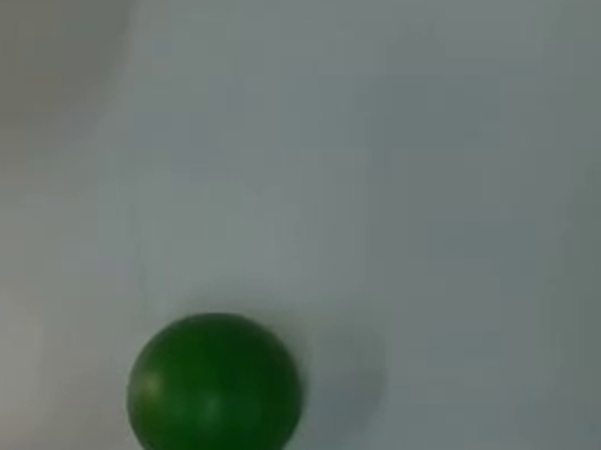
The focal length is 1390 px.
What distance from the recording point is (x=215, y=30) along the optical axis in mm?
416

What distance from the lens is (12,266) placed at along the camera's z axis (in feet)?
1.32

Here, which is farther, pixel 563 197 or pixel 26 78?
pixel 26 78

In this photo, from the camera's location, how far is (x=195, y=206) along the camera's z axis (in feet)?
1.31

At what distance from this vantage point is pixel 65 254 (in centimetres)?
40.0

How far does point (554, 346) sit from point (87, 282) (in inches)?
5.16

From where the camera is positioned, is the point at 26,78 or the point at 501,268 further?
the point at 26,78

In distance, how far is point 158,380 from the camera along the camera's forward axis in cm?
34.7

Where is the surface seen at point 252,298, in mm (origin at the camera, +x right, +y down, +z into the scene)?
(-13, 20, 388)

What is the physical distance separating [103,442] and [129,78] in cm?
10.7

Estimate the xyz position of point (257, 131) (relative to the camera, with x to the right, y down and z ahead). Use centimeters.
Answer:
(-1.2, -2.7, 40.4)

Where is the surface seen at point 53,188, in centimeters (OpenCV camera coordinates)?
(-7.0, -1.0, 40.7)

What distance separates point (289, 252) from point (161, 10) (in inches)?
3.34

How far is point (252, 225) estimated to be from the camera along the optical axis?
1.297 feet

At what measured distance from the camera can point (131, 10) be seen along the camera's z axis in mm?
422

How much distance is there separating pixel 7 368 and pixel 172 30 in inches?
4.29

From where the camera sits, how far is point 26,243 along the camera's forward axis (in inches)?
15.87

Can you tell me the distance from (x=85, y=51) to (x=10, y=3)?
28 millimetres

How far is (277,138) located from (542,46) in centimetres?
8.0

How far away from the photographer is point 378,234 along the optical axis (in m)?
0.39
